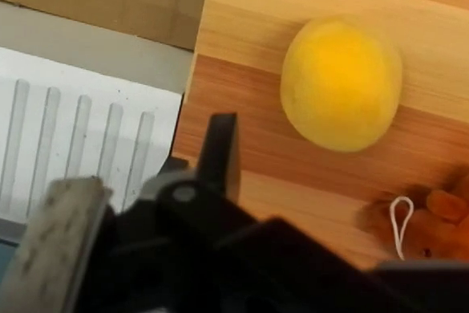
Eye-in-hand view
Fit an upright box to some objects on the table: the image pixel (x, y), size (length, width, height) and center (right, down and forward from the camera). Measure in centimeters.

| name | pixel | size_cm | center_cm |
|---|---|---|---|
| yellow ball | [341, 79] | [6.1, 5.7, 5.3] | [5.3, -4.1, 29.7] |

